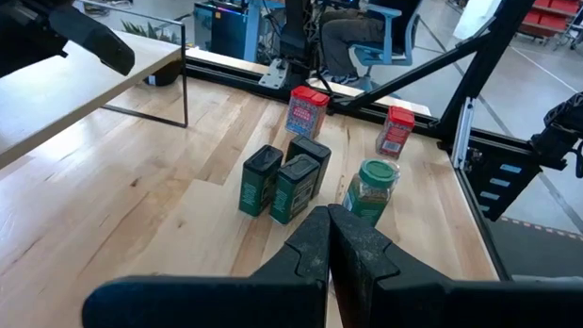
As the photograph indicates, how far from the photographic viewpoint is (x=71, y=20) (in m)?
0.21

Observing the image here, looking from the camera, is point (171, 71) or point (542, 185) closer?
point (171, 71)

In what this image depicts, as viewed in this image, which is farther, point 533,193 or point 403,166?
point 533,193

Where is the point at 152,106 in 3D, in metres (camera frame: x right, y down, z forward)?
(-0.274, -0.114, 0.601)

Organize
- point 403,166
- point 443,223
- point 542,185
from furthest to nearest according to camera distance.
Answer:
1. point 542,185
2. point 403,166
3. point 443,223

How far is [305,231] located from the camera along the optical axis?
82 millimetres

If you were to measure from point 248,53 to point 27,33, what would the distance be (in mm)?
2233

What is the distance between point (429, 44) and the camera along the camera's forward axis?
3.92 meters

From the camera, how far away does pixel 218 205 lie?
1.398ft

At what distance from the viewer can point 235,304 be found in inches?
1.37

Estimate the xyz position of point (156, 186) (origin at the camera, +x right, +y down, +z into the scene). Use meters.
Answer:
(-0.192, 0.032, 0.435)

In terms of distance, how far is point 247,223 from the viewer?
1.346ft

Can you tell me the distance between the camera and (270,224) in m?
0.42

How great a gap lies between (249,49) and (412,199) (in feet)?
6.85

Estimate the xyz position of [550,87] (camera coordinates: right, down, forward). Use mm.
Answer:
(3387, -1004, 3903)

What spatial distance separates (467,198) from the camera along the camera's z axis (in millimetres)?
544

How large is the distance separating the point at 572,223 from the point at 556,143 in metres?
2.03

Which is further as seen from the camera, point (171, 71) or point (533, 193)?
point (533, 193)

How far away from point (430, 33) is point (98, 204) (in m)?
4.83

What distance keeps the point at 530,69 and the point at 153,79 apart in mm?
5531

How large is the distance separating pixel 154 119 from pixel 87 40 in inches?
14.86

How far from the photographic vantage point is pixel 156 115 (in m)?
0.58

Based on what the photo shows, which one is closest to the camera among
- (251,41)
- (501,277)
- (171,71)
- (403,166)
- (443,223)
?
(501,277)
